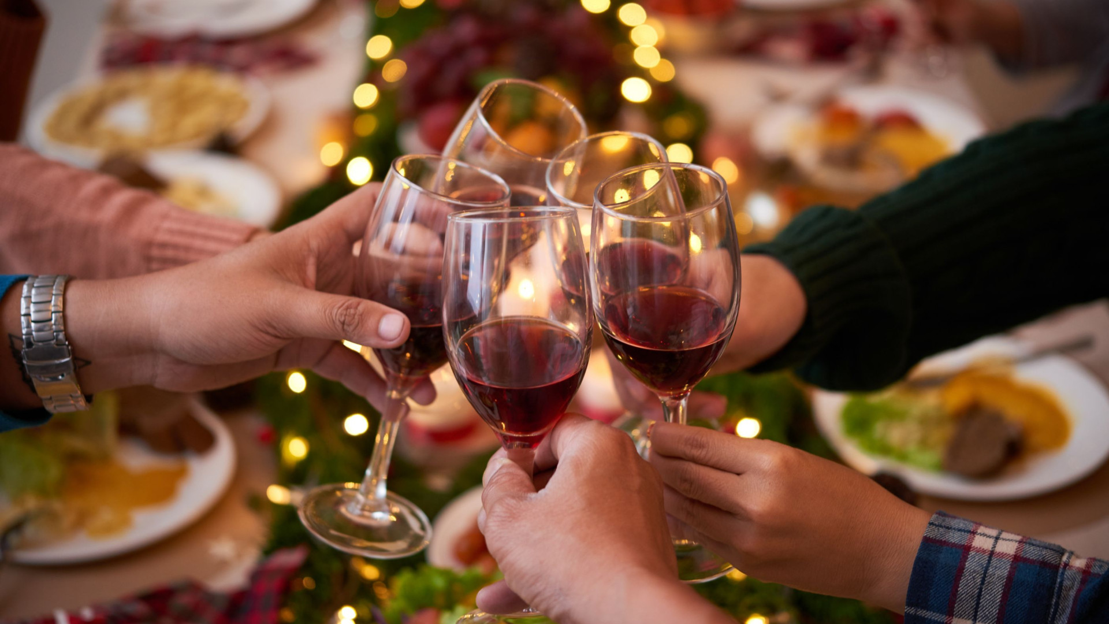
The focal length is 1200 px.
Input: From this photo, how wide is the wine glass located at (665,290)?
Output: 7.1 centimetres
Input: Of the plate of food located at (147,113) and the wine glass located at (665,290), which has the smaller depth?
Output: the wine glass
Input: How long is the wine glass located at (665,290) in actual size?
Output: 20.1 centimetres
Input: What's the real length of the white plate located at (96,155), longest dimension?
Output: 24.4 centimetres
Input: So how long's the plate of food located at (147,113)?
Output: 24.9 centimetres
